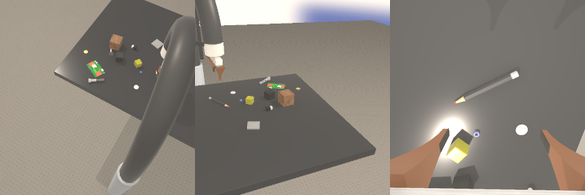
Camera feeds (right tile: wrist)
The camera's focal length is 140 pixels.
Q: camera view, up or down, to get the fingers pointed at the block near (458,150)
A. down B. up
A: A
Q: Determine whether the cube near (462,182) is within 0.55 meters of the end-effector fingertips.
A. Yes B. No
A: A
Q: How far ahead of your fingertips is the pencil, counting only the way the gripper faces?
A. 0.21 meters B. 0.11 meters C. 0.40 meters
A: B
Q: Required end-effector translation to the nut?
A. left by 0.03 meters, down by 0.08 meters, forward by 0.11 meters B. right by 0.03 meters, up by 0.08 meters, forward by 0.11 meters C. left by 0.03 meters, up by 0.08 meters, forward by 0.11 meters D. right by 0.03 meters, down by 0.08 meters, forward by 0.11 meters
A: A
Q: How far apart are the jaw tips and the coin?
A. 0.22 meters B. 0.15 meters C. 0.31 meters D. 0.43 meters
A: B
